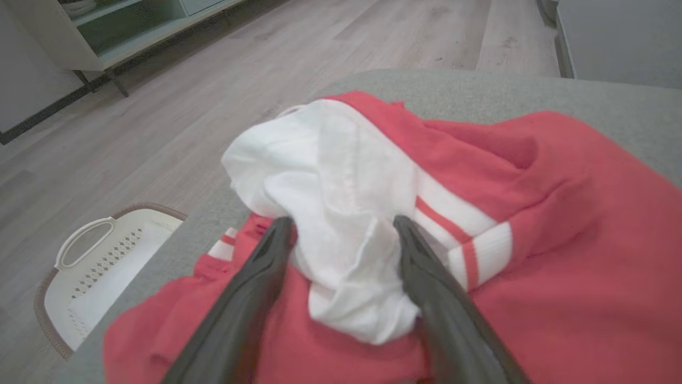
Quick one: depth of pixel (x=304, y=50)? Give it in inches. The depth is 51.4 in.
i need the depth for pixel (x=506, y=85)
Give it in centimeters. Depth: 21.4 cm.
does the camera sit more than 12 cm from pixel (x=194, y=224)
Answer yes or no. yes
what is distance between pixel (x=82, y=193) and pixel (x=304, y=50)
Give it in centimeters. It's about 110.6 cm.
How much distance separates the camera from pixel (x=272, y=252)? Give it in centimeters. Somewhere near 8.5 cm.
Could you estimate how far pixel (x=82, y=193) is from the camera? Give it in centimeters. Maybe 79.1 cm.
